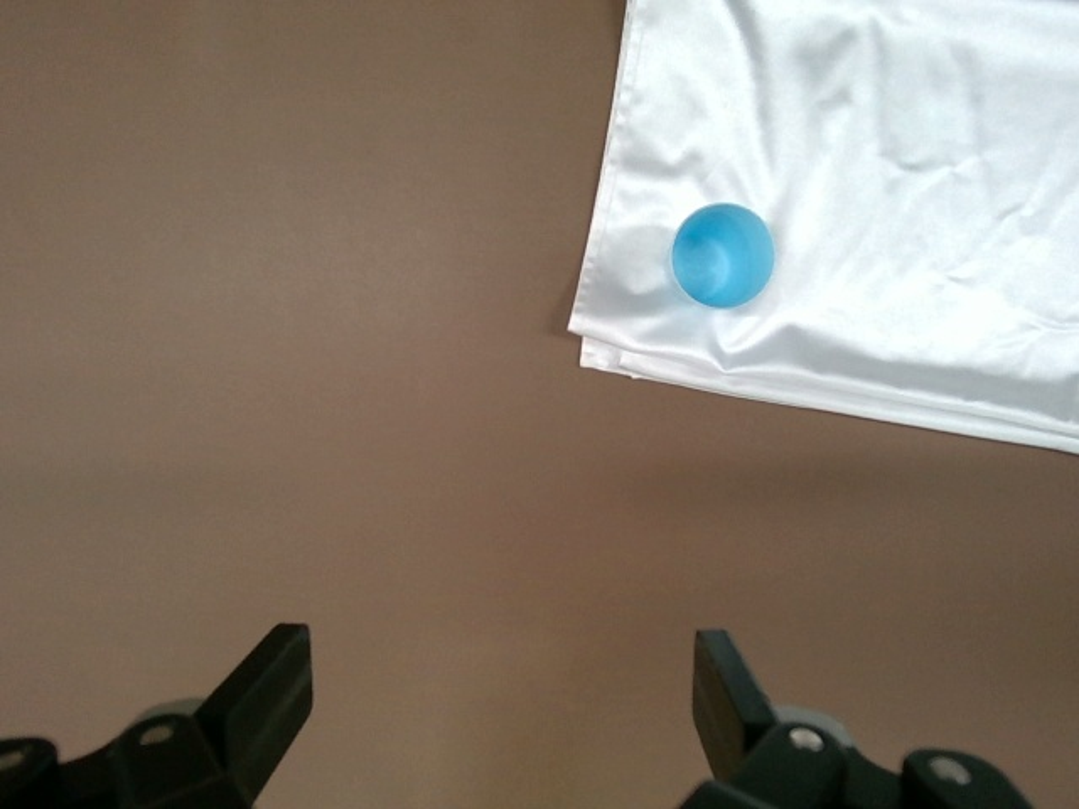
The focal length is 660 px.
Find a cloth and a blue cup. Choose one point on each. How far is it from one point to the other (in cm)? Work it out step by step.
Cloth: pixel (877, 169), depth ~ 53.3 cm
Blue cup: pixel (724, 257), depth ~ 48.0 cm
Difference across the image ~ 16.5 cm
Depth difference = 53.3 - 48.0 = 5.3 cm
Total distance = sqrt(difference across the image**2 + depth difference**2) = sqrt(16.5**2 + 5.3**2) = 17.3 cm
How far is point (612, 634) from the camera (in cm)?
60.3
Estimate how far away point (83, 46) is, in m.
0.541
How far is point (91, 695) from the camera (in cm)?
63.0
